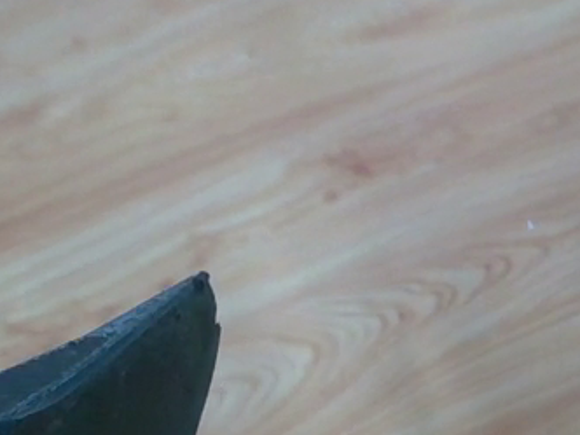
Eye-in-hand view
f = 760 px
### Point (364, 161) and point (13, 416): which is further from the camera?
point (364, 161)

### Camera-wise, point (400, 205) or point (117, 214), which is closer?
point (400, 205)

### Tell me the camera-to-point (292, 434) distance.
35.5 centimeters

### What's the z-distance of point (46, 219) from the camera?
44.8 centimeters

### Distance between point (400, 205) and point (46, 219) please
20.0 centimeters

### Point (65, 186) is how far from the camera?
45.3 centimeters

